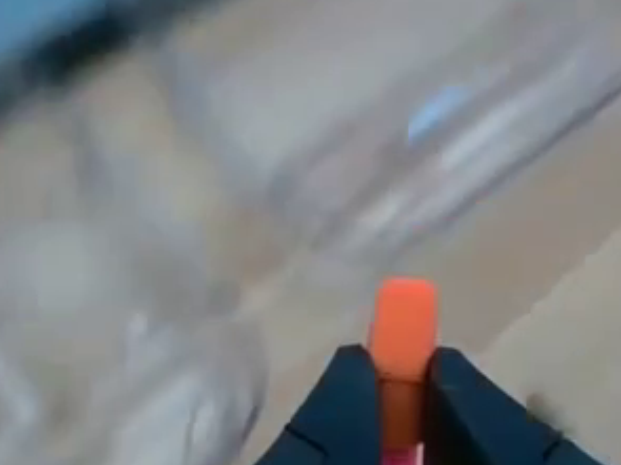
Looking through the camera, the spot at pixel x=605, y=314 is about 35 centimeters away.
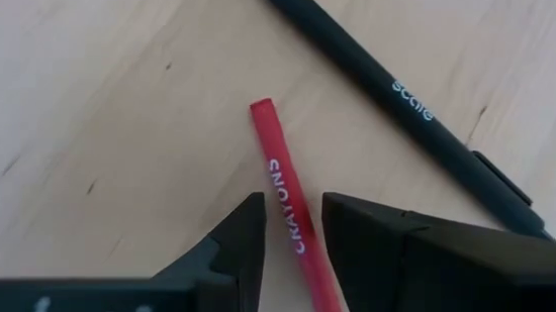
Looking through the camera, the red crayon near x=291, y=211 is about 11 centimeters away.
